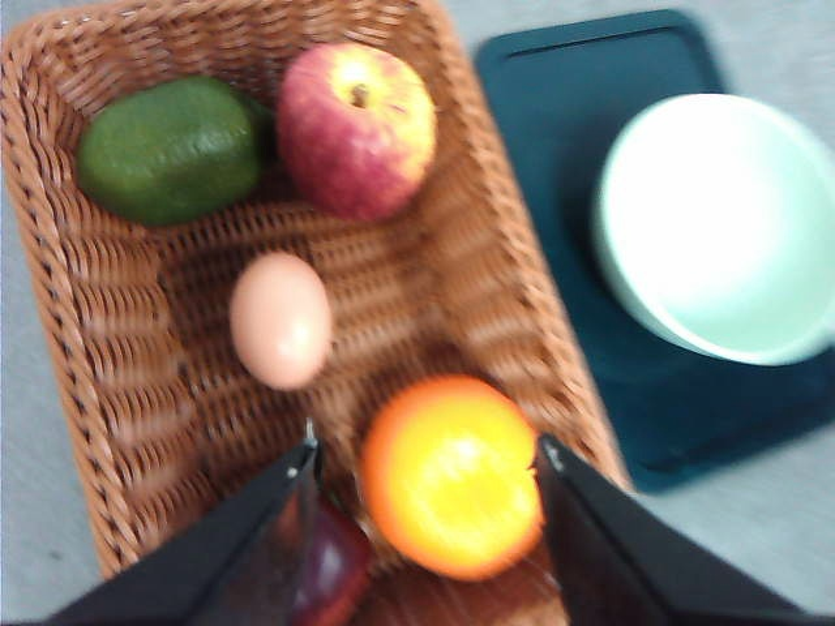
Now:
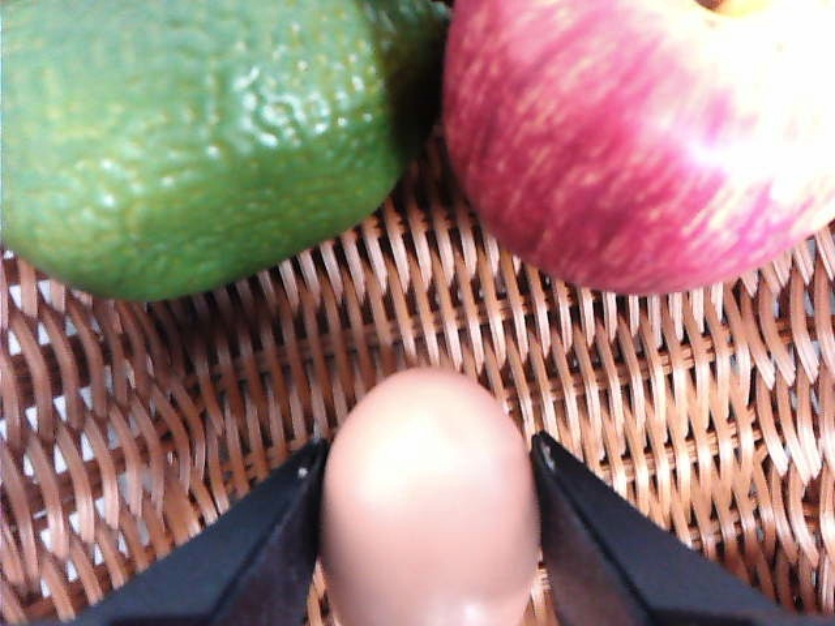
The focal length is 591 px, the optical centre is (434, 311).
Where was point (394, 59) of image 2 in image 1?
[256, 124]
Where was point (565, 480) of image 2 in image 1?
on the gripper
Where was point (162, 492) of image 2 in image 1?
[153, 328]
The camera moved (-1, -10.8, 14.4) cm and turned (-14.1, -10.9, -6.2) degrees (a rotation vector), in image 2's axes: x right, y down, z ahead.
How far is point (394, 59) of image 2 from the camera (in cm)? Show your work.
Same point in image 1: (256, 124)
Lens distortion: small
Corrected for the turn = (256, 124) rotated by (14.1, 10.9, 6.2) degrees = (391, -57)
Disparity in y = -57 - 59 = -116 px
Pixels from centre = -57 - 311 = -368 px
Depth = (focal length · move down - pixels from centre · move ahead) / disparity = (591 · (-10.8) - (-368) · 14.4) / (-116) = (-6382.8 - (-5299.2)) / (-116) = -1083.6 / (-116) = 9.3 cm
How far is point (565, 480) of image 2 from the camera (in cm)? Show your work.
Same point in image 1: it moves with the camera, so can't triangulate
Depth ≈ 10.3 cm
